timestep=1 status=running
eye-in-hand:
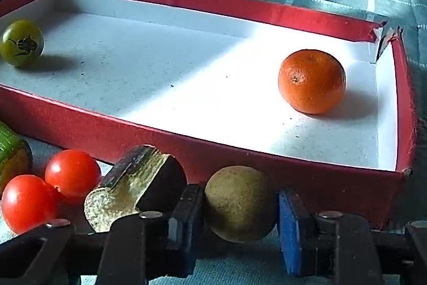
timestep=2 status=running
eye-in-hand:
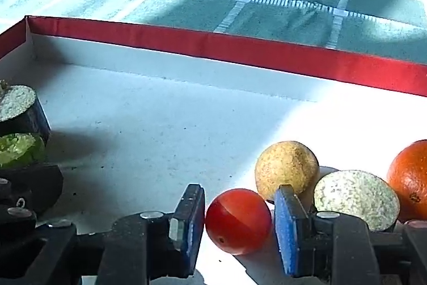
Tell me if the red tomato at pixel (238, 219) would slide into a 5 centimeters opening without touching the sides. yep
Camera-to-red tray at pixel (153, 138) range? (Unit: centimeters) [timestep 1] The distance between the lens and the red tray at pixel (153, 138) is 19 centimeters.
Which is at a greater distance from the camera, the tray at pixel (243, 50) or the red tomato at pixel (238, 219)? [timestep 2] Comparing how far the tray at pixel (243, 50) and the red tomato at pixel (238, 219) are from the camera, the farther is the tray.
